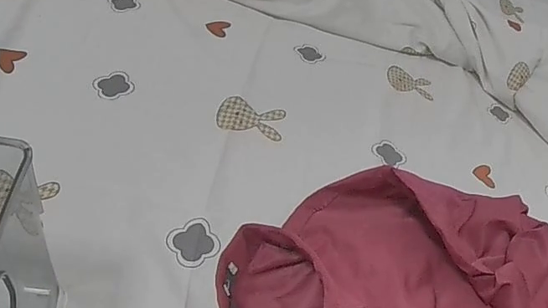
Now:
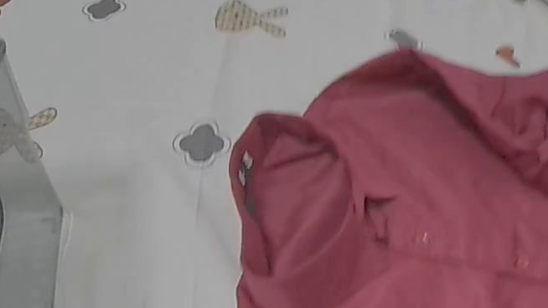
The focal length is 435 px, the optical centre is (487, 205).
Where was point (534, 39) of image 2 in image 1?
[510, 158]
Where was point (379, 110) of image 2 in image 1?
[355, 224]
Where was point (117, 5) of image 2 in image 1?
[127, 84]
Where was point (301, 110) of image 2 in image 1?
[282, 221]
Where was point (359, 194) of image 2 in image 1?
[330, 307]
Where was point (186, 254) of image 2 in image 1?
out of view
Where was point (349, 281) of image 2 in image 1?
out of view
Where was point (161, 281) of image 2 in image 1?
out of view
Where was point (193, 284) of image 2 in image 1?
out of view
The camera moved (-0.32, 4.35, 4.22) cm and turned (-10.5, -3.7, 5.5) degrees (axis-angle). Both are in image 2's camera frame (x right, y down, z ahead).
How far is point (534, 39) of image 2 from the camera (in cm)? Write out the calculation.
Match in image 1: (510, 158)
Lens distortion: too large to triangulate
Depth ≈ 62.6 cm
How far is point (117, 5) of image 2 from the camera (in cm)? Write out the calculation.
Match in image 1: (127, 84)
Lens distortion: too large to triangulate
Depth ≈ 34.9 cm
